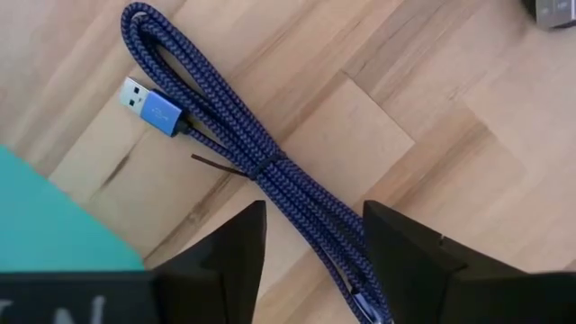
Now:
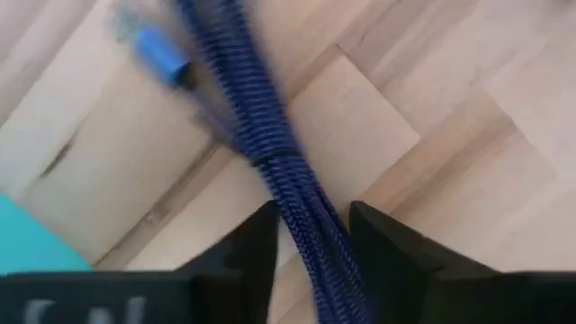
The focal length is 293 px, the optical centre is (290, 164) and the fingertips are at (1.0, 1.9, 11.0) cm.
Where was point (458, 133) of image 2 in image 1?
[444, 138]
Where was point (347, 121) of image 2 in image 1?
[353, 133]
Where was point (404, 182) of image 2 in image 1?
[403, 180]
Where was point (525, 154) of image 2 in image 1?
[500, 154]
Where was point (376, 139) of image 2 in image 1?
[378, 145]
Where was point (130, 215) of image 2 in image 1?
[174, 215]
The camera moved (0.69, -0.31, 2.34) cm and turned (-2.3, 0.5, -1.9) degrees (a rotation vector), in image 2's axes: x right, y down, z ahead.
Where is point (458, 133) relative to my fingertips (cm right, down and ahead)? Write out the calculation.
Same point in image 1: (444, 138)
Lens distortion: small
Without the rotation = (444, 138) rotated by (2.3, -0.5, 1.9) degrees = (442, 131)
Shift in x = 442 - 458 = -16 px
Pixels from centre = 442 - 290 = 152 px
Depth = (focal length · move right - pixels from centre · move ahead) / shift = (293 · 0.69 - 152 · 2.34) / (-16) = (202.17 - 355.68) / (-16) = -153.51 / (-16) = 9.6 cm
Right of the camera = (x - centre x) · depth / focal length = (458 - 290) · 9.6 / 293 = 5.5 cm
Down from the camera = (y - centre y) · depth / focal length = (133 - 164) · 9.6 / 293 = -1.0 cm
Offset = (right, down, depth) - fingertips = (5.5, -1.0, 9.6) - (1.0, 1.9, 11.0) = (4.5, -2.9, -1.4) cm
Would closing now pinch that exact spot? no
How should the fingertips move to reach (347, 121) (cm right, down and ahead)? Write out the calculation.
Same point in image 1: (353, 133)
Lens distortion: small
Without the rotation = (353, 133) rotated by (2.3, -0.5, 1.9) degrees = (352, 123)
Shift in x = 352 - 347 = 5 px, too small to triangulate
Estimated depth ≈ 10.1 cm
Right of the camera = (x - centre x) · depth / focal length = (347 - 290) · 10.1 / 293 = 2.0 cm
Down from the camera = (y - centre y) · depth / focal length = (121 - 164) · 10.1 / 293 = -1.5 cm
Offset = (right, down, depth) - fingertips = (2.0, -1.5, 10.1) - (1.0, 1.9, 11.0) = (1.0, -3.4, -0.9) cm
Would closing now pinch that exact spot? no
